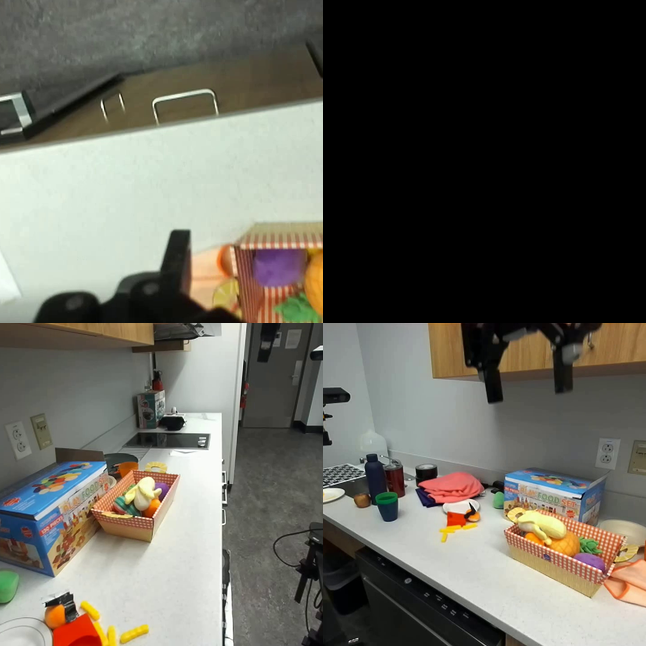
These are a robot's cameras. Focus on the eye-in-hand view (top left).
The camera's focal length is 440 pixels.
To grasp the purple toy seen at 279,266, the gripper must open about 7.3 centimeters.
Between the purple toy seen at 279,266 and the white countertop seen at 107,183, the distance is 29.1 centimeters.
